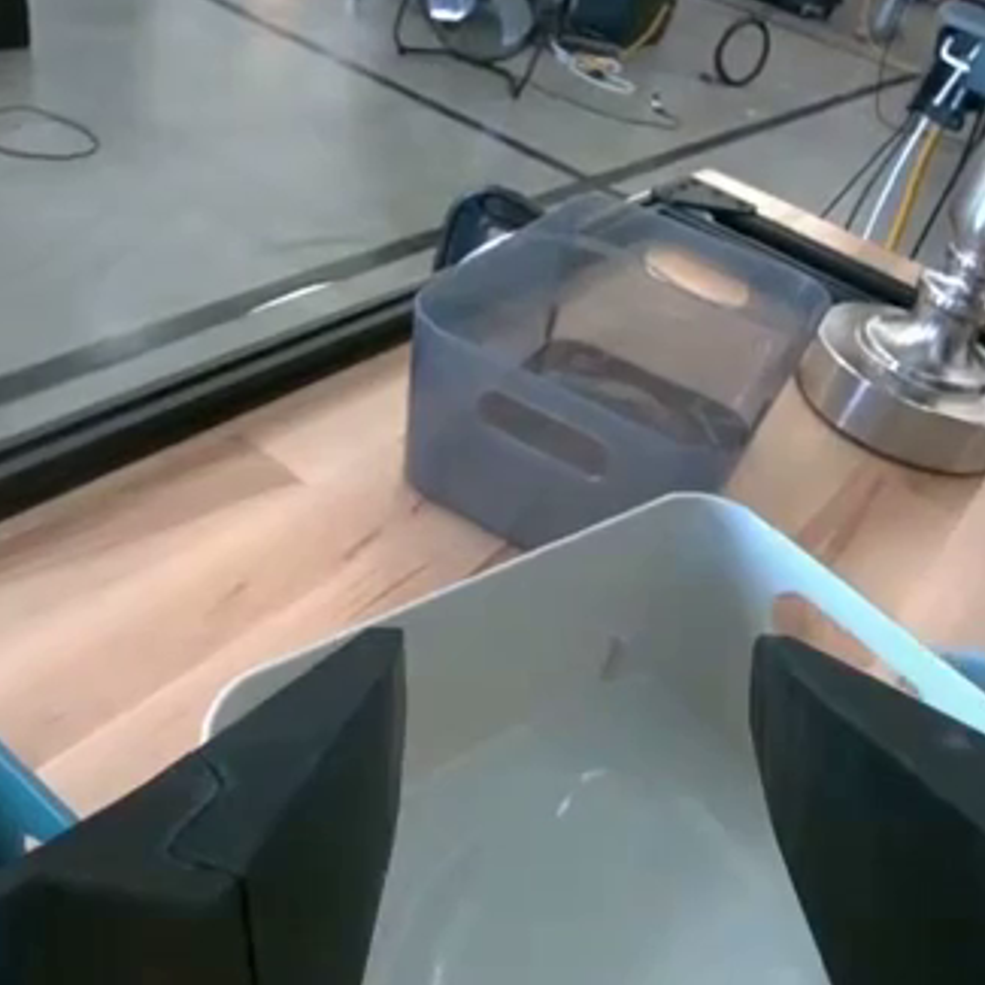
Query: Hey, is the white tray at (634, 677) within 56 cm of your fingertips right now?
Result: Yes.
